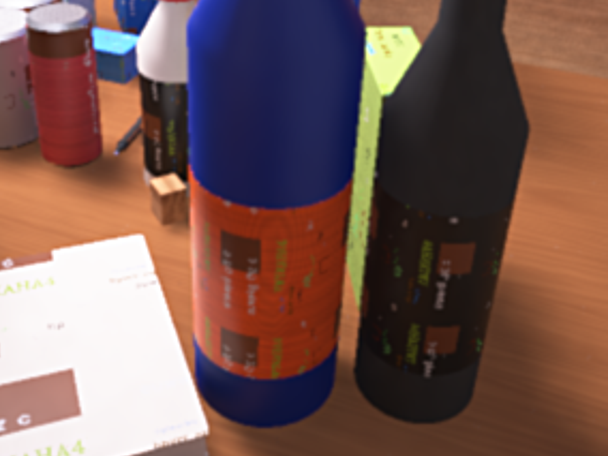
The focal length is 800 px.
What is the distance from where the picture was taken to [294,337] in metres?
0.446

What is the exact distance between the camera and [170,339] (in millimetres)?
506

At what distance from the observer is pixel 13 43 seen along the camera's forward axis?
0.658 meters

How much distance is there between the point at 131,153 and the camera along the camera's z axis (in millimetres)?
719

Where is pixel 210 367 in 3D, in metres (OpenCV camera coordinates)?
(-0.054, 0.078, 0.474)

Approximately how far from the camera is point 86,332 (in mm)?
506

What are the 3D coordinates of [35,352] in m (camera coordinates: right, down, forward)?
(-0.161, 0.073, 0.492)

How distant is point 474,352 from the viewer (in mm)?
472

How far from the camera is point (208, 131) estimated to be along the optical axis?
38.0cm

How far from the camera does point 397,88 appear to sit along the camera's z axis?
40.3cm

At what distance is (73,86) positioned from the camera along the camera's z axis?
647 millimetres
